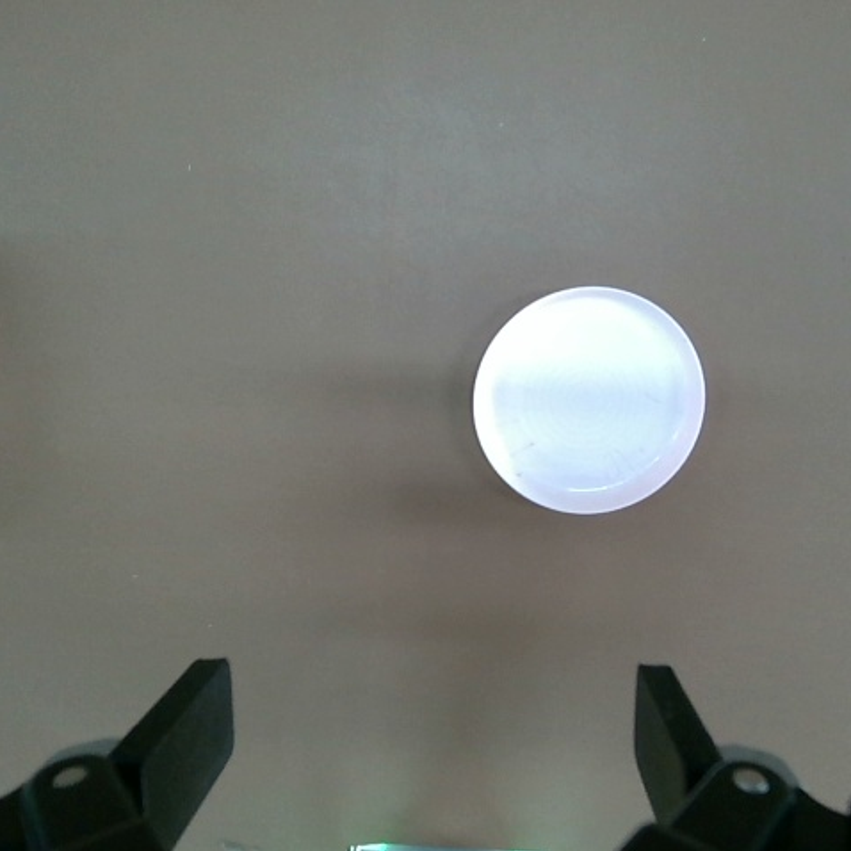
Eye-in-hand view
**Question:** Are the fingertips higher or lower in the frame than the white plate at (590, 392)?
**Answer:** Lower.

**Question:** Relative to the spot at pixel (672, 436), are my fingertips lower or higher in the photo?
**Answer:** Lower.

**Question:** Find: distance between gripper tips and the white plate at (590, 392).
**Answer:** ~42.1 cm.

